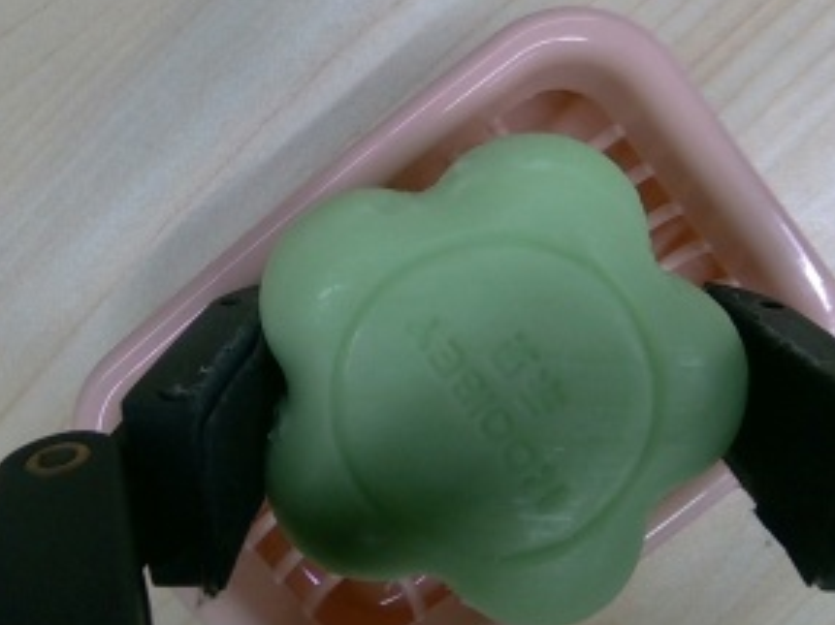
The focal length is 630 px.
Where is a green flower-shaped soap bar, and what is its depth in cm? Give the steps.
Position in the image: (516, 367)
Edge pixels: (288, 388), (742, 374)
Apparent size = √((742 - 288)² + (388 - 374)²) = 454 px
Real size ≈ 5.7 cm
Distance = focal length × real size / apparent size = 630 × 5.7 / 454 = 7.9 cm
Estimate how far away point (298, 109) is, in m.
0.131
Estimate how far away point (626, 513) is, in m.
0.076
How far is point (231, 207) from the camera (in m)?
0.133
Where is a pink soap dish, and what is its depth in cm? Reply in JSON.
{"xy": [571, 74], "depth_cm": 10.6}
